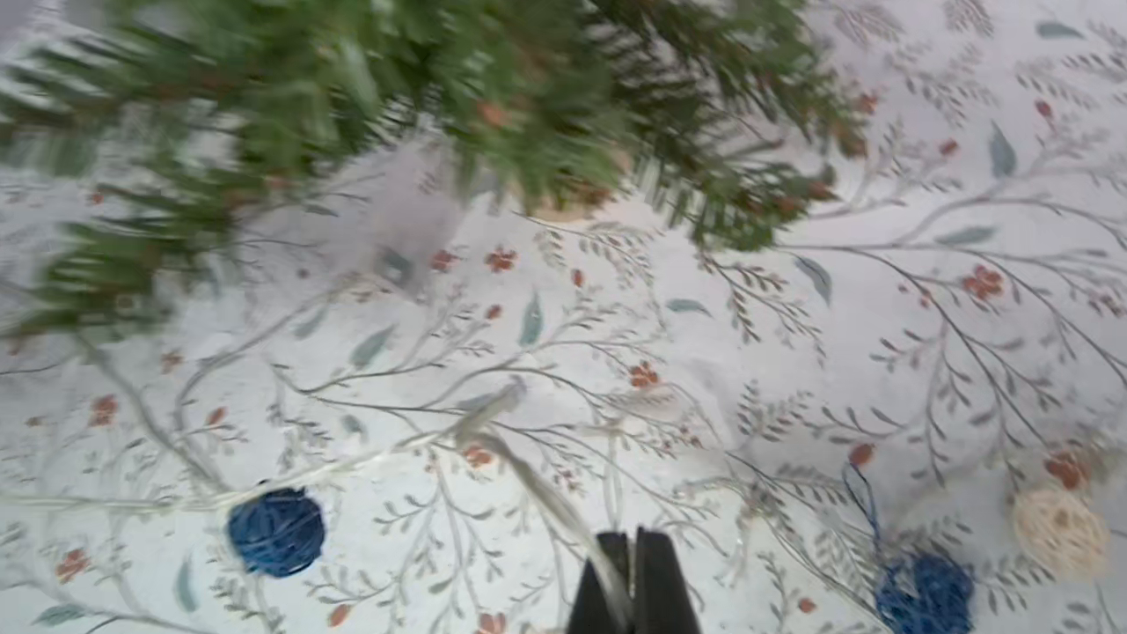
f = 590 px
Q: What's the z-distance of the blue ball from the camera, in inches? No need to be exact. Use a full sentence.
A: The camera is separated from the blue ball by 12 inches.
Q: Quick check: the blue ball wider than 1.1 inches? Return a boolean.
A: True
